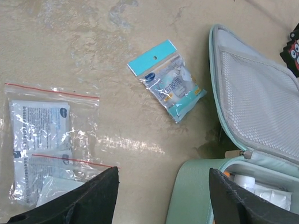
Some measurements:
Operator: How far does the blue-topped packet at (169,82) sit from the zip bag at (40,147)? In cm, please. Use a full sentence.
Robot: Taking depth into account, the zip bag at (40,147) and the blue-topped packet at (169,82) are 17.1cm apart.
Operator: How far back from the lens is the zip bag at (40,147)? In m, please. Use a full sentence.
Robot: Seen from the camera, the zip bag at (40,147) lies at a depth of 0.216m.
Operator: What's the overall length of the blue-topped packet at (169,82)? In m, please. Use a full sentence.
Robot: The span of the blue-topped packet at (169,82) along its longest direction is 0.097m.
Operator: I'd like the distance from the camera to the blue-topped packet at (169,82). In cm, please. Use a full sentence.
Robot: From where the picture was taken, the blue-topped packet at (169,82) is about 30.0cm away.
